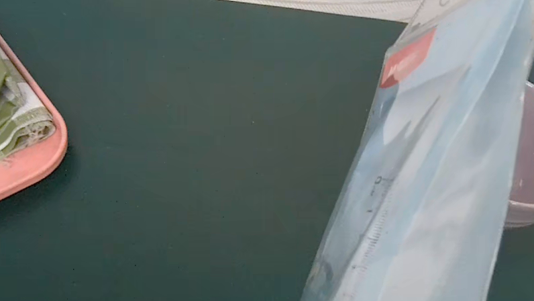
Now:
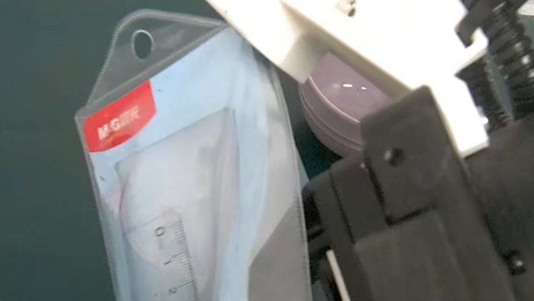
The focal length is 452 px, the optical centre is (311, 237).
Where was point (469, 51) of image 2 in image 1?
moved
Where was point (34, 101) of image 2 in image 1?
[139, 118]
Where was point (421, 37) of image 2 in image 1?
moved
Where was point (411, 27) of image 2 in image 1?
moved
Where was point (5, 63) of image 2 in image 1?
[120, 76]
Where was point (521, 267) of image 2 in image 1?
moved
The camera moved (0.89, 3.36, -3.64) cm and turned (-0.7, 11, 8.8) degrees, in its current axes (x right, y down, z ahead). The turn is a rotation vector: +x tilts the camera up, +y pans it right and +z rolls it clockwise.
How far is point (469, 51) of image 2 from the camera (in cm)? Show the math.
In image 1: it moved, so can't triangulate
Depth by eye ~ 11.2 cm
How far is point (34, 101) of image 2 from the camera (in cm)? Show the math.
In image 1: (139, 118)
Lens distortion: small, but non-square pixels can throw off triangulation
Depth by eye ~ 32.9 cm
